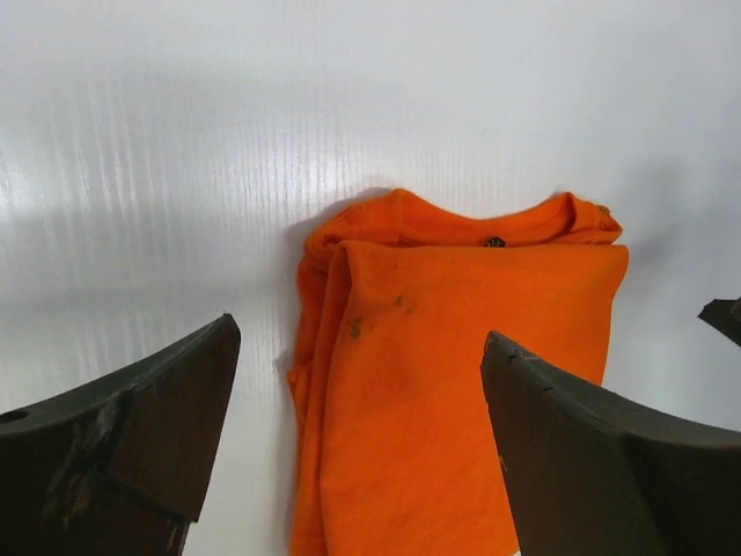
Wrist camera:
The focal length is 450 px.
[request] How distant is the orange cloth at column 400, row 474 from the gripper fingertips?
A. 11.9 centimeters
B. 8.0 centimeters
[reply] A
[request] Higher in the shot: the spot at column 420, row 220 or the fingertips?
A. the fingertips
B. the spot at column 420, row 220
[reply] B
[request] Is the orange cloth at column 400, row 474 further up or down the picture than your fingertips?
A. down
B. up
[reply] A
